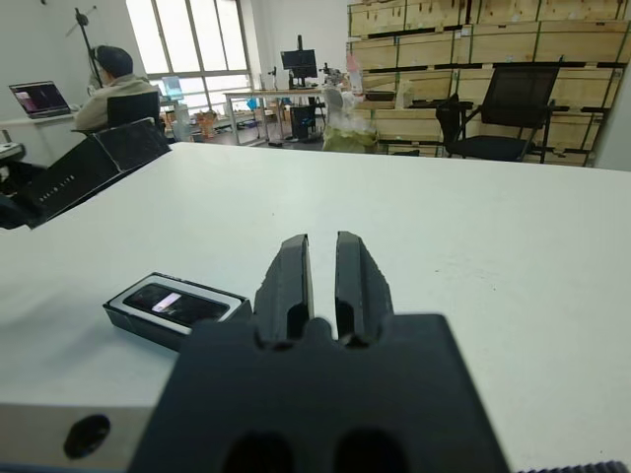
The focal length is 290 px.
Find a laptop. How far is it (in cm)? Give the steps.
Position in the image: (39, 98)
Opposite edges: (37, 82), (41, 116)
Size in pixels = √((41 - 37)² + (116 - 82)²) = 34 px
Real size ≈ 23.0 cm
Depth = focal length × real size / size in pixels = 290 × 23.0 / 34 = 196.2 cm
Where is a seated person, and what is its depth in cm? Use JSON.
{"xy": [114, 84], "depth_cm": 183.0}
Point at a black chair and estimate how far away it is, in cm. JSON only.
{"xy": [504, 114], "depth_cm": 193.1}
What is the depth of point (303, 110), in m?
3.749
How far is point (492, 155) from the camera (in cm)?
174.2
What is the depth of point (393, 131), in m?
2.437
